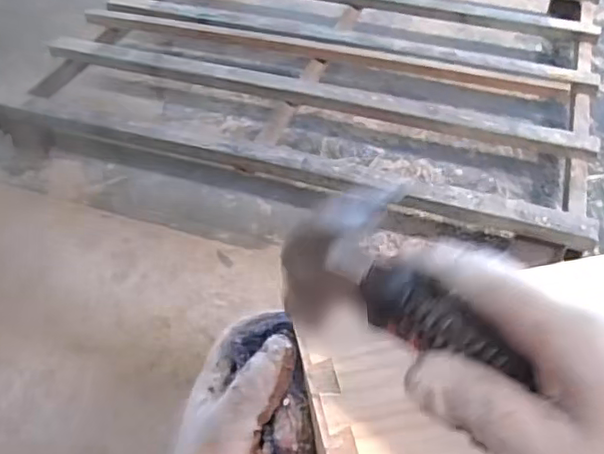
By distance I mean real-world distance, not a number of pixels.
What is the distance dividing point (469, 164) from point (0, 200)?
3.076 ft

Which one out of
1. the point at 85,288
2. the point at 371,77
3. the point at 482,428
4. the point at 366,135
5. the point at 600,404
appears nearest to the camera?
the point at 600,404

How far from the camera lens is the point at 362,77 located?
1.456m

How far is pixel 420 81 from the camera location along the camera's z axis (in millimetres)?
1435

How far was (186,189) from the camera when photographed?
49.68 inches

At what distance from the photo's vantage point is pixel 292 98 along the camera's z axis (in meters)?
1.256

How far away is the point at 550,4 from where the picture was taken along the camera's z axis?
1588 millimetres

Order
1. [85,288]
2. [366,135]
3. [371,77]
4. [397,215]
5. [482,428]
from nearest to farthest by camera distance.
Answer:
[482,428], [85,288], [397,215], [366,135], [371,77]

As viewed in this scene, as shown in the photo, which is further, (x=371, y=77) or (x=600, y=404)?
(x=371, y=77)

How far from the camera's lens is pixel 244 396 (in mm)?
315

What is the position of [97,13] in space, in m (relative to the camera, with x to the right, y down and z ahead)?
(-0.486, -0.509, 1.464)

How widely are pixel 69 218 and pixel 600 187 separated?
41.13 inches

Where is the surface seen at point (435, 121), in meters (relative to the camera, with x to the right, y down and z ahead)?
(0.261, -0.206, 1.170)

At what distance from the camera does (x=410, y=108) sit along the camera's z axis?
3.825ft

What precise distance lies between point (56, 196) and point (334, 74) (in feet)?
2.242

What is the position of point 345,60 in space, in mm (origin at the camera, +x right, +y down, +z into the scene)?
(105, -400, 1445)

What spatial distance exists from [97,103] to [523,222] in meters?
0.960

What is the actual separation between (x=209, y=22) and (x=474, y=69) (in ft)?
2.061

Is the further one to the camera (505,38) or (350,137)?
(505,38)

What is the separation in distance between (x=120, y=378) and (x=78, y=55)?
0.769 metres

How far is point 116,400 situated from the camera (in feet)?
2.945

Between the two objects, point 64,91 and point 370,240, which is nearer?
point 370,240

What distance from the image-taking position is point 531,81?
4.054 feet
